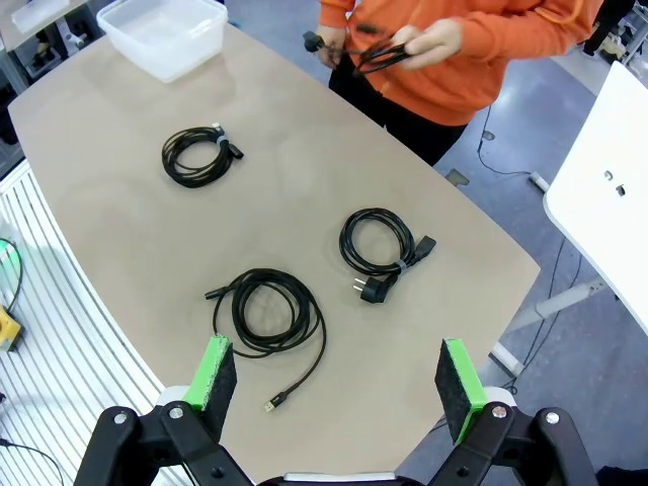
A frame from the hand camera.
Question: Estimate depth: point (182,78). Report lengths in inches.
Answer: ~28.1 in

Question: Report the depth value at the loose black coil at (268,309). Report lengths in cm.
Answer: ~54.1 cm

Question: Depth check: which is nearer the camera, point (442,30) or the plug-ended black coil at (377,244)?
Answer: point (442,30)

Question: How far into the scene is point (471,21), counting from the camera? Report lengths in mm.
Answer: ~472 mm

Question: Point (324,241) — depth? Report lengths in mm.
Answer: ~593 mm

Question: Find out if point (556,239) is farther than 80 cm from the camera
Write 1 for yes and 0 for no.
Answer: 1

